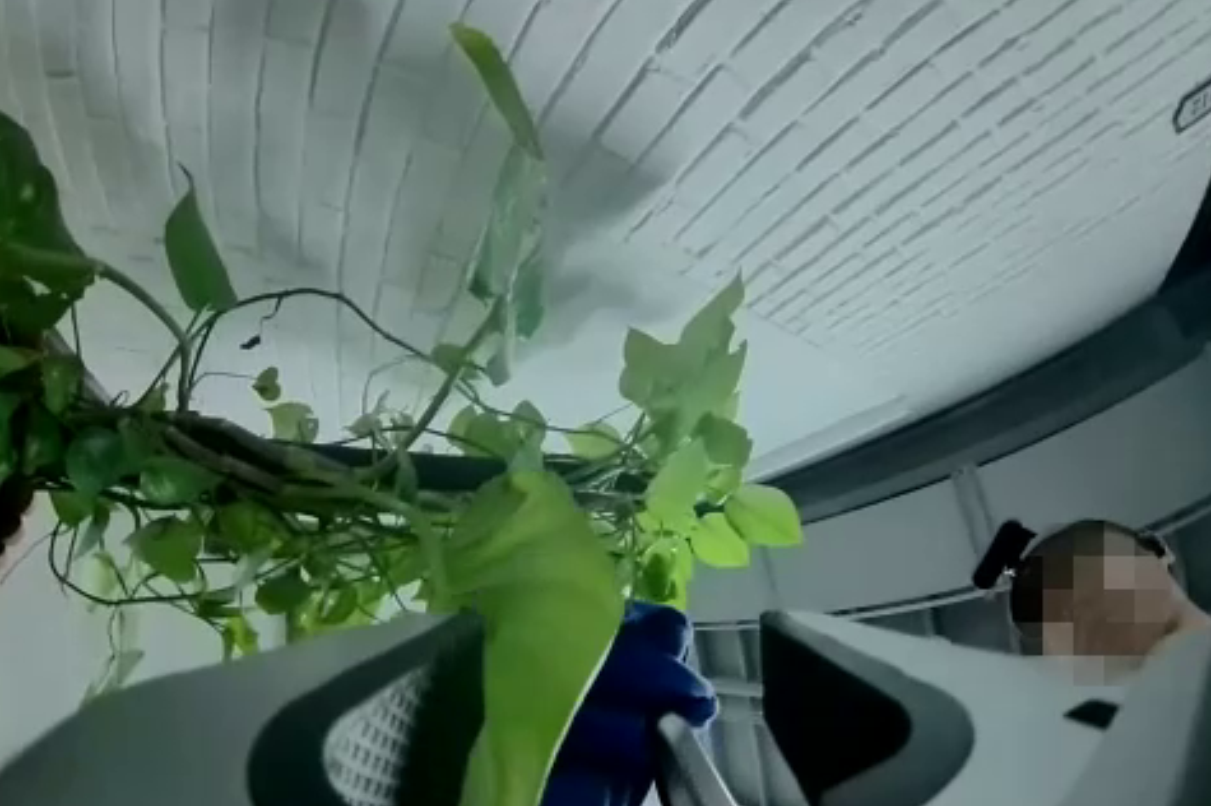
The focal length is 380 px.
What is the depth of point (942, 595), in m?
1.537
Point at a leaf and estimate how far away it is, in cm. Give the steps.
Position in the image: (763, 513)
Opposite edges: (727, 513), (796, 513)
Size in pixels = 796 − 727 = 69 px
Actual size ≈ 13.0 cm
Distance from the camera = focal length × actual size / size in pixels = 380 × 13.0 / 69 = 71.6 cm
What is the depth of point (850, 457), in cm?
239.0
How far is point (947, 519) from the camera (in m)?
1.575
